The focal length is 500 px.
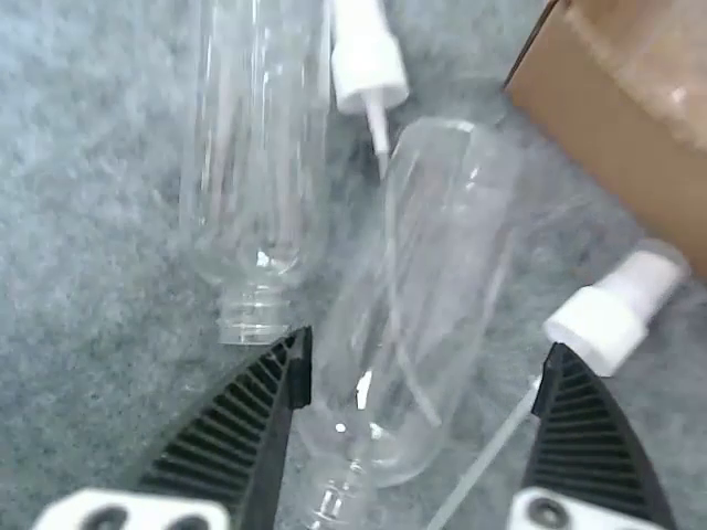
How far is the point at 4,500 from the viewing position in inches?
6.30

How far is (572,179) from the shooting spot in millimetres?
190

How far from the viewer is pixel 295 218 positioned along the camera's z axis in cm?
18.3

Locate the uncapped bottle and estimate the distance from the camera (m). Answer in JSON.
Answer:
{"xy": [430, 254], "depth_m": 0.182}

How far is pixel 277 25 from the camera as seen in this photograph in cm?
19.6

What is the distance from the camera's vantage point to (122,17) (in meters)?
0.20

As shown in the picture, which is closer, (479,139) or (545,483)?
(545,483)

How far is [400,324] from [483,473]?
2.26 inches

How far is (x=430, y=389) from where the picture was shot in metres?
0.17

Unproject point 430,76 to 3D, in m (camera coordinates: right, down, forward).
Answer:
(0.026, -0.074, 0.196)

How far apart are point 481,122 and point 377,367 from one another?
101 millimetres

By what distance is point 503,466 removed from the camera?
170 millimetres

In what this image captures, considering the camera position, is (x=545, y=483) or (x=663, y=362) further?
(x=663, y=362)

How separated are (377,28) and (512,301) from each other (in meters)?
0.11

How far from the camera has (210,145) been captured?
0.19 m

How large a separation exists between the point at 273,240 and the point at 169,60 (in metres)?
0.08

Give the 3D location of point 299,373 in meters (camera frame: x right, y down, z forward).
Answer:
(-0.016, 0.026, 0.121)

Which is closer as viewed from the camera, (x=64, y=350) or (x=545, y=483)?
(x=545, y=483)
